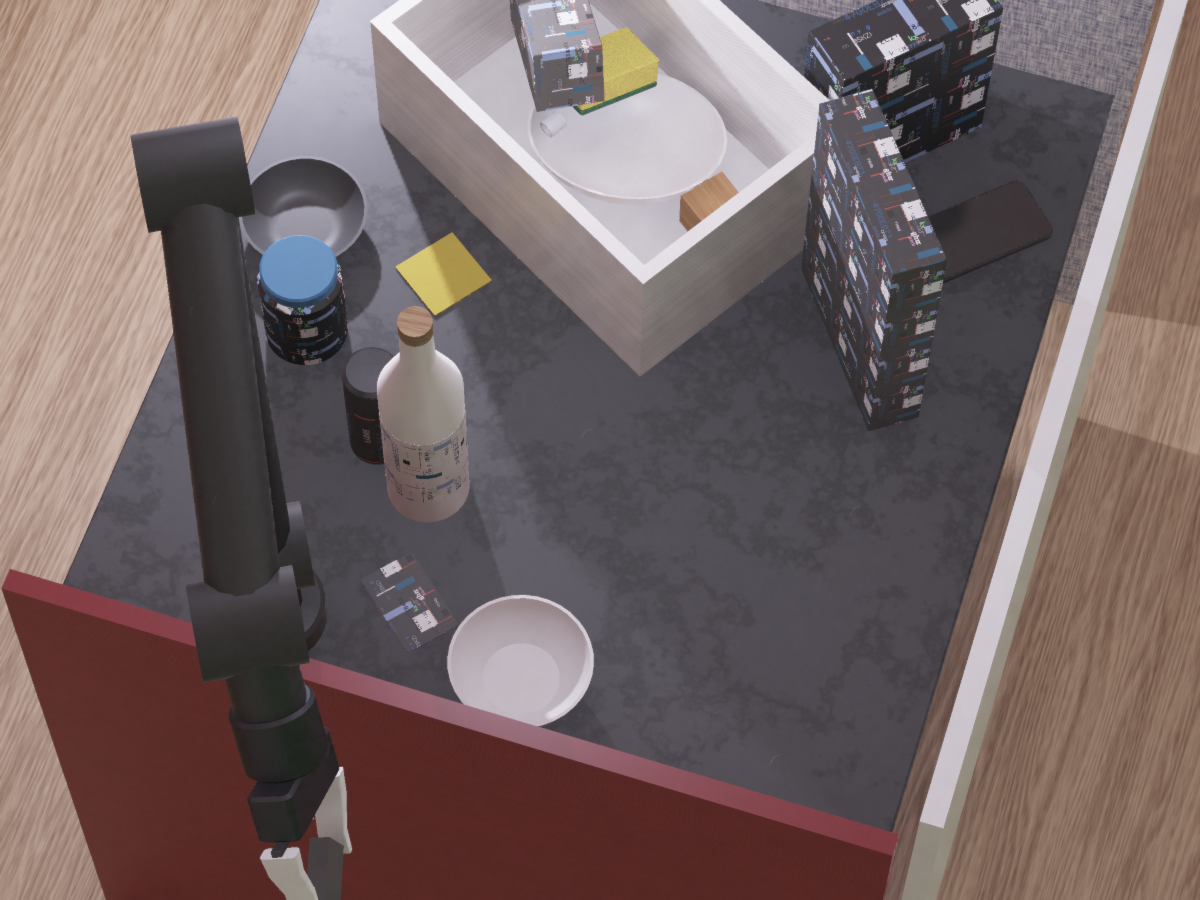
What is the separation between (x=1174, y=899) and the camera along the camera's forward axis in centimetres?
371.6

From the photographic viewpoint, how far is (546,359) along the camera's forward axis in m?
3.271

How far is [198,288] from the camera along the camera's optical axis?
2.592 meters

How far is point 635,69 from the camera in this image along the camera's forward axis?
3.332m

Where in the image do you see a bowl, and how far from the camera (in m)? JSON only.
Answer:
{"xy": [521, 659], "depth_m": 3.121}

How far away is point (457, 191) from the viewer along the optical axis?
3.342 metres

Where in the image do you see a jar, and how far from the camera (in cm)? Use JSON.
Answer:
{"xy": [302, 300], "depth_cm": 316.3}

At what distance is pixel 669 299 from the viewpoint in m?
3.181

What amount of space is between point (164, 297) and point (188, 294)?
148.0 centimetres

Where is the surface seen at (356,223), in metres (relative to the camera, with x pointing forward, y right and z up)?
(3.319, -0.232, 0.216)

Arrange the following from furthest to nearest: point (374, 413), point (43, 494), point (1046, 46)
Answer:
point (43, 494), point (1046, 46), point (374, 413)

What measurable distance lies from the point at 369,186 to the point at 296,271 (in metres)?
0.213

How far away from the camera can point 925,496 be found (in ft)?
10.515

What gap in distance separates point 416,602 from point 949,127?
0.707 metres

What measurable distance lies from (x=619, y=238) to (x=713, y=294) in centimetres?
13.3

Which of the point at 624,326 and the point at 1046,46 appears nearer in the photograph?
the point at 624,326

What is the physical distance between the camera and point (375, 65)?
130.16 inches

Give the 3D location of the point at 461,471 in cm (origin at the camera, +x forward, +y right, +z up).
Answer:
(314.1, -12.5, -1.9)

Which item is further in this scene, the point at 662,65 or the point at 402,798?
the point at 662,65
